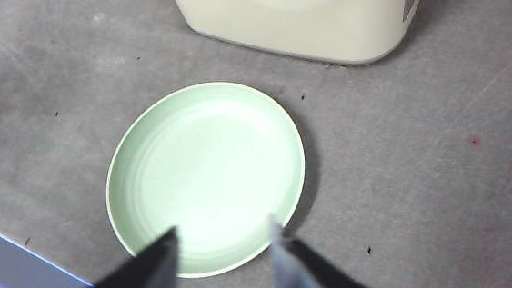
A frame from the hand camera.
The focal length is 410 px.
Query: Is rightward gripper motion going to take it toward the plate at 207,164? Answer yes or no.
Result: No.
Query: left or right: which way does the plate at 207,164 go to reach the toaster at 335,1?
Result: Right.
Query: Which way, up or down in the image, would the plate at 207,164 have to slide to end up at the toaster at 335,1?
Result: Up.
